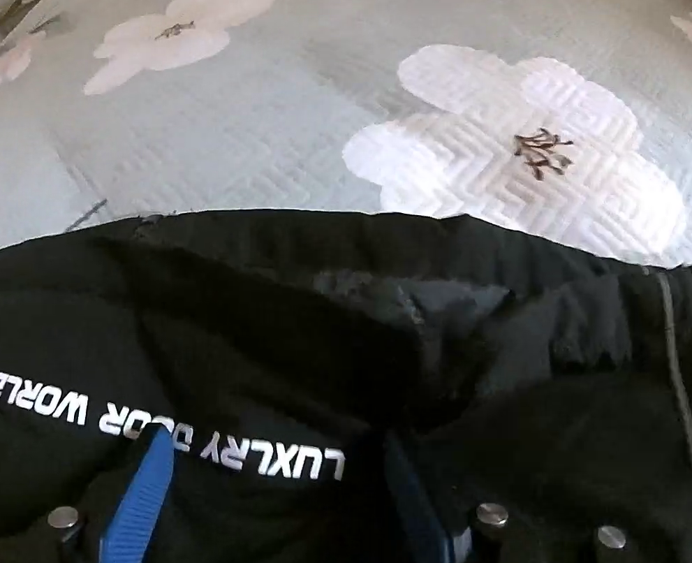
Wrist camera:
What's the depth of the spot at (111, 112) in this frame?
12.0 in.
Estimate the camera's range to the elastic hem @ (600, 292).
6.2 in.
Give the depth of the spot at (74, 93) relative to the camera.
13.4 in.
